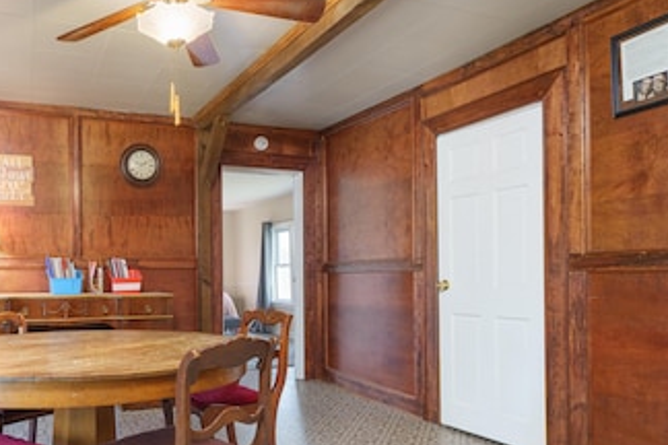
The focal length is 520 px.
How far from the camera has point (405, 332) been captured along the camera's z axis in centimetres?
417

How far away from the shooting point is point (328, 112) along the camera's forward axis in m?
4.69

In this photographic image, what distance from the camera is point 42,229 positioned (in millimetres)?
3858

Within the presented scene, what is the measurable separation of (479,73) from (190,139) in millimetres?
2355

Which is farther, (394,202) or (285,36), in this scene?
(394,202)

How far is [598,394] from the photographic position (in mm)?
2930

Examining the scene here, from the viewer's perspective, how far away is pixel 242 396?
95.2 inches

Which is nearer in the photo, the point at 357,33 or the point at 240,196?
the point at 357,33

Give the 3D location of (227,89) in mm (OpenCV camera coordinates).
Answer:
(-828, -982, 3925)

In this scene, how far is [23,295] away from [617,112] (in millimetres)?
3621

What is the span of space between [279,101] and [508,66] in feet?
5.31

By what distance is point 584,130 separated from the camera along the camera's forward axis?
3104 millimetres

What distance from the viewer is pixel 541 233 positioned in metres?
3.31

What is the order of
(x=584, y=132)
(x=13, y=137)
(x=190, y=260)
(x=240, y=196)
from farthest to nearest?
(x=240, y=196), (x=190, y=260), (x=13, y=137), (x=584, y=132)

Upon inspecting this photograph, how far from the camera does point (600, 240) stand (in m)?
2.98

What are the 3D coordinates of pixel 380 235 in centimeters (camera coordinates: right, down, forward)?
(32, 13, 449)

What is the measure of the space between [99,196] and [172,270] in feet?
2.98

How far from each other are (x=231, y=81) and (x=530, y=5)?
73.0 inches

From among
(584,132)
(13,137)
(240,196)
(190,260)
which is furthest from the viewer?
(240,196)

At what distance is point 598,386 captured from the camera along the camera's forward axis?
2.94m

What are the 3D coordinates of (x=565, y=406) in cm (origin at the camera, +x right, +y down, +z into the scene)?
(117, 100, 304)

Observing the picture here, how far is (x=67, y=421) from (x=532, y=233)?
8.94 feet
